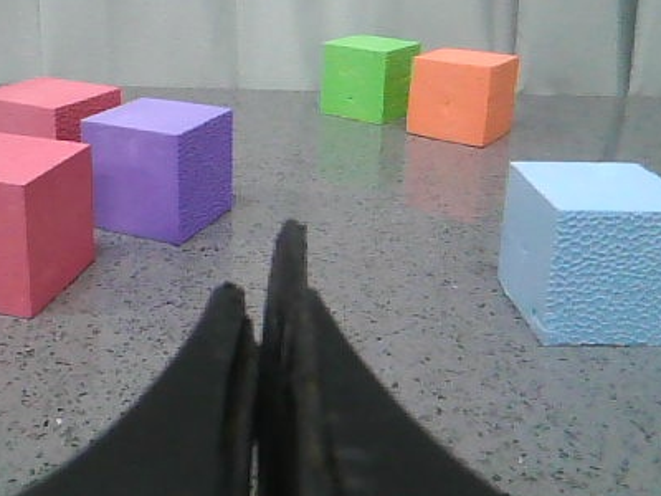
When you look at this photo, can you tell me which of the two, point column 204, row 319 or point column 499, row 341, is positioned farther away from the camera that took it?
Point column 499, row 341.
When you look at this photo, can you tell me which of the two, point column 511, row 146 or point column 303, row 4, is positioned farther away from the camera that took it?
Point column 303, row 4.
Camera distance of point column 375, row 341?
0.342 metres.
